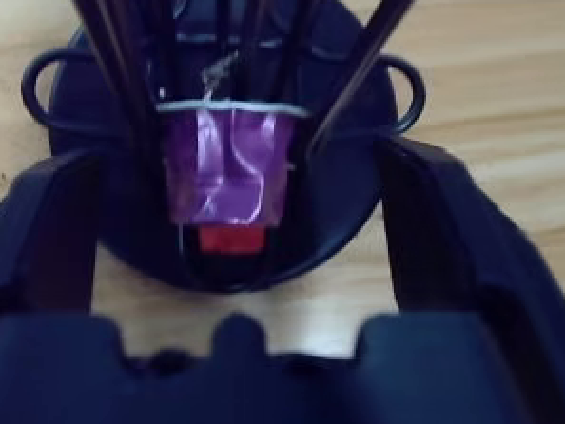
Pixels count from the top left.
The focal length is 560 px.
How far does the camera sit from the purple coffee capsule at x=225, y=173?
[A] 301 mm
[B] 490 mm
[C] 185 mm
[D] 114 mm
D
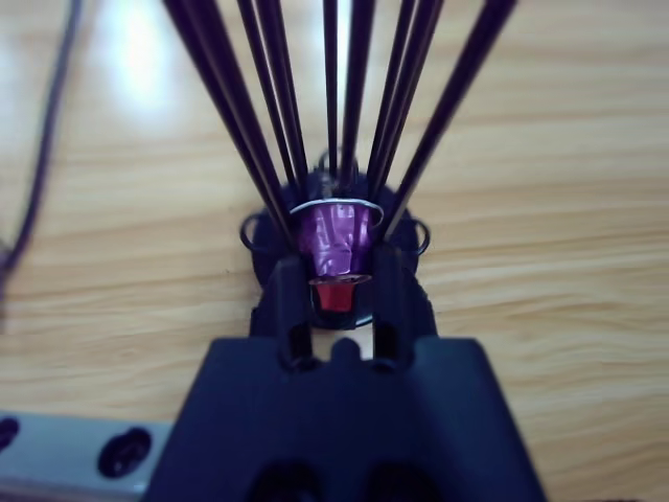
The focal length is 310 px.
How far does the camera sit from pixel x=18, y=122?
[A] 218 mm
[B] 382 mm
A
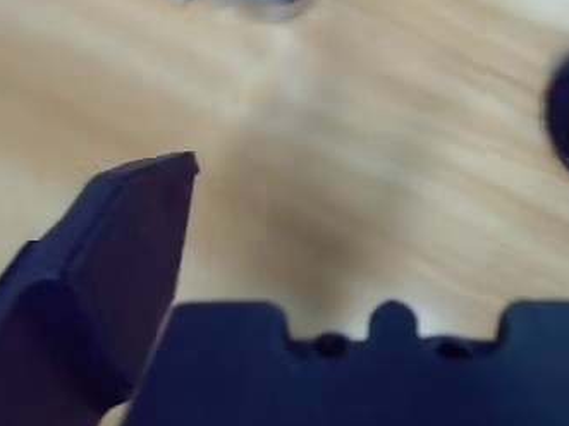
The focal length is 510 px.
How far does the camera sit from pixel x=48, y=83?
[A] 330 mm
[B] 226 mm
A
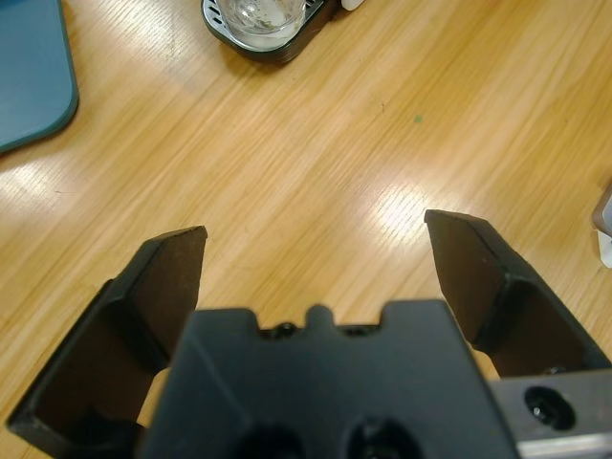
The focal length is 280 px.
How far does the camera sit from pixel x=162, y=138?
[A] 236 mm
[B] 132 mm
A
